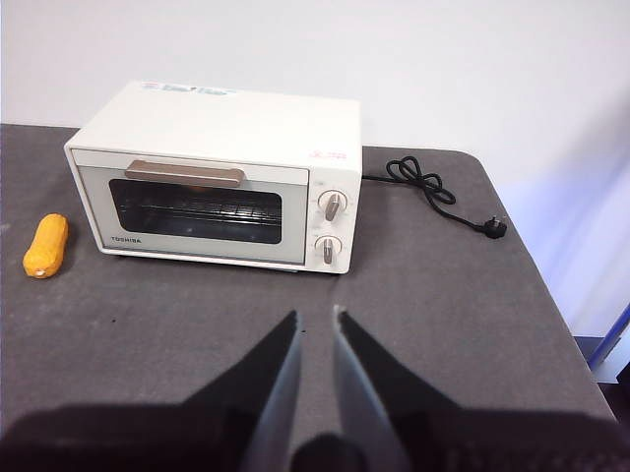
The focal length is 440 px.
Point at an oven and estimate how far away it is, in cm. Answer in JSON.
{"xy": [212, 178], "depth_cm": 52.5}
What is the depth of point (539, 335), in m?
0.627
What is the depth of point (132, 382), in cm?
51.7
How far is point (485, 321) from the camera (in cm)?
63.9
